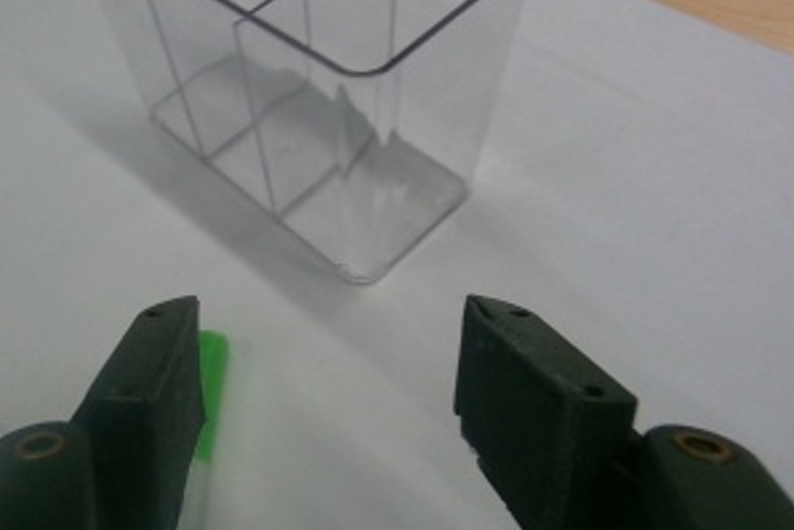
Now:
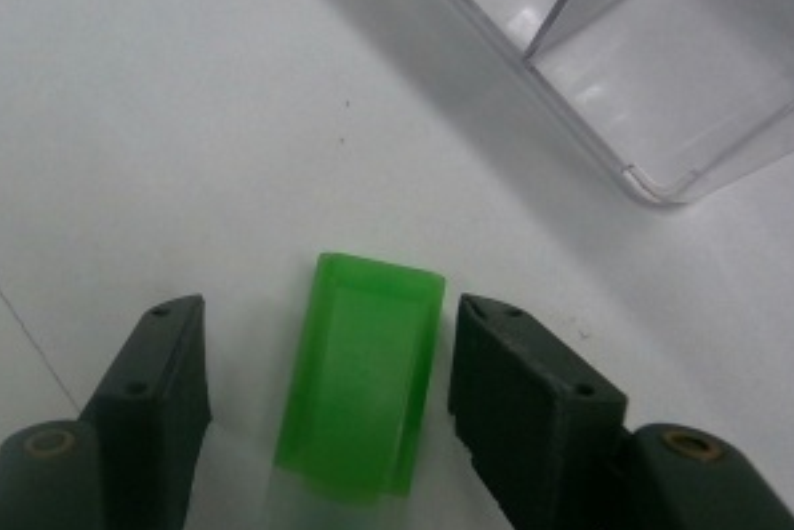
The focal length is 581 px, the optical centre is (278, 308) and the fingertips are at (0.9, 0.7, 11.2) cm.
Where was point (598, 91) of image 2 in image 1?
[321, 228]
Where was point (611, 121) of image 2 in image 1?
[330, 243]
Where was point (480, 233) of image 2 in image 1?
[259, 314]
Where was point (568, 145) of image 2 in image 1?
[306, 259]
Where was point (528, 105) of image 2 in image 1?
[282, 241]
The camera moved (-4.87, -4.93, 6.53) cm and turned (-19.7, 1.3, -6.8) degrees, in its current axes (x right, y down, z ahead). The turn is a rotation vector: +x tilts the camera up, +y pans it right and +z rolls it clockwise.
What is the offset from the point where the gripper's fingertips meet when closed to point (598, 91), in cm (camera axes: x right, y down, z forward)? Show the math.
Same point in image 1: (321, 228)
Lens distortion: small
With the camera's turn undone = (321, 228) rotated by (19.7, -1.3, 6.8) degrees = (335, 12)
Shift in x = 335 − 598 = -263 px
Pixels from centre = 335 − 278 = 57 px
Depth = (focal length × move right − pixels from centre × move ahead) / shift = (581 × (-4.87) − 57 × 6.53) / (-263) = (-2829.47 − 372.21) / (-263) = -3201.68 / (-263) = 12.2 cm
Right of the camera = (x − centre x) × depth / focal length = (598 − 278) × 12.2 / 581 = 6.7 cm
Down from the camera = (y − centre y) × depth / focal length = (91 − 308) × 12.2 / 581 = -4.6 cm
From the fingertips = (right, down, depth) − fingertips = (6.7, -4.6, 12.2) − (0.9, 0.7, 11.2) = (5.8, -5.3, 1.0) cm
Is that point where the fingertips would close? no
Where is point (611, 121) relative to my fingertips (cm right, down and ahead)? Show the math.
Same point in image 1: (330, 243)
Lens distortion: small
With the camera's turn undone = (330, 243) rotated by (19.7, -1.3, 6.8) degrees = (342, 31)
Shift in x = 342 − 611 = -269 px
Pixels from centre = 342 − 278 = 64 px
Depth = (focal length × move right − pixels from centre × move ahead) / shift = (581 × (-4.87) − 64 × 6.53) / (-269) = (-2829.47 − 417.92) / (-269) = -3247.39 / (-269) = 12.1 cm
Right of the camera = (x − centre x) × depth / focal length = (611 − 278) × 12.1 / 581 = 6.9 cm
Down from the camera = (y − centre y) × depth / focal length = (121 − 308) × 12.1 / 581 = -3.9 cm
From the fingertips = (right, down, depth) − fingertips = (6.9, -3.9, 12.1) − (0.9, 0.7, 11.2) = (6.0, -4.6, 0.9) cm
Is that point where the fingertips would close? no
